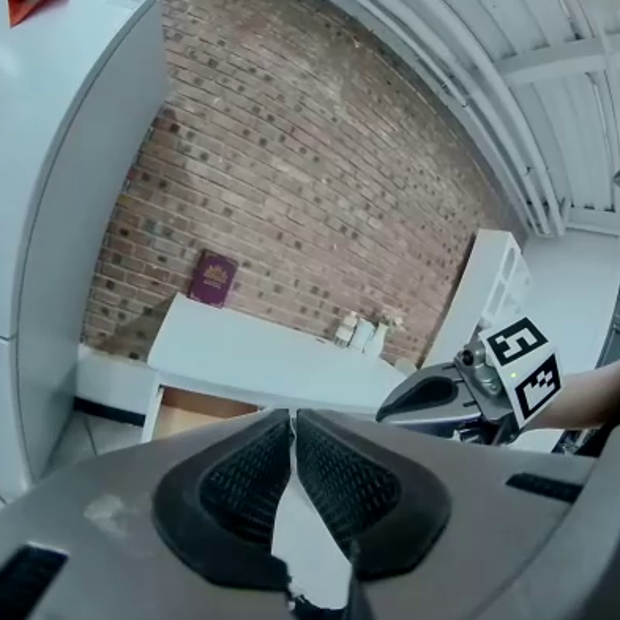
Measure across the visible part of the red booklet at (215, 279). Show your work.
Actual size ~ 15.9 cm
Edge pixels: (195, 273), (230, 285)
Size in pixels = sqrt((230 - 195)**2 + (285 - 273)**2) = 37 px
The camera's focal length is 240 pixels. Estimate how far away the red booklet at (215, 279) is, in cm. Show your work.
Depth = focal length * actual size / size in pixels = 240 * 15.9 / 37 = 103.1 cm
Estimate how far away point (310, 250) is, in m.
1.151
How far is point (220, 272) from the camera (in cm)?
98.1
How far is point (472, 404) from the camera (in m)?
0.193
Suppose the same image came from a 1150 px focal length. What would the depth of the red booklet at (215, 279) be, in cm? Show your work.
Depth = focal length * actual size / size in pixels = 1150 * 15.9 / 37 = 494.2 cm
